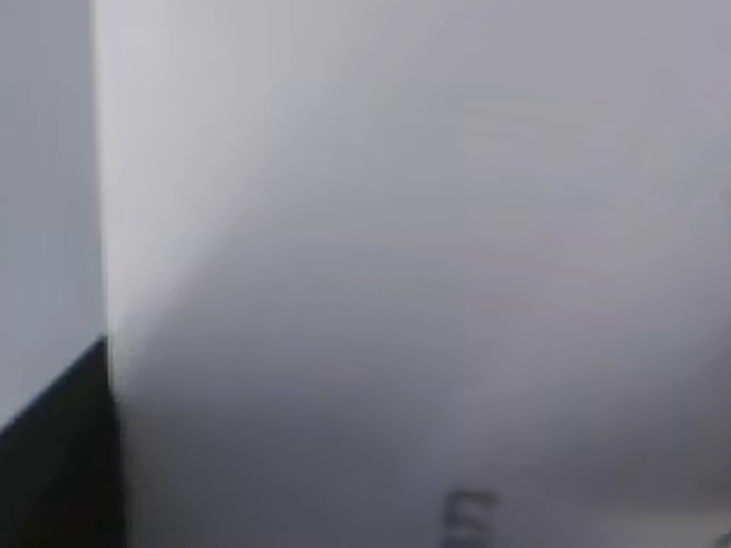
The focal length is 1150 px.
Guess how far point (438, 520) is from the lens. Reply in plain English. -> Point (438, 520) sits about 10.3 centimeters away.
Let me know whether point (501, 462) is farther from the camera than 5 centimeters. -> Yes
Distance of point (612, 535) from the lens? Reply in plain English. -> Its depth is about 10.2 centimeters.
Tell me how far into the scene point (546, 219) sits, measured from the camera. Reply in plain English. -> Somewhere near 9.4 centimeters.
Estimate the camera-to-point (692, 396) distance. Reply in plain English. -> Roughly 9.7 centimeters.
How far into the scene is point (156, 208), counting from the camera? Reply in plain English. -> Depth: 9.8 centimeters.
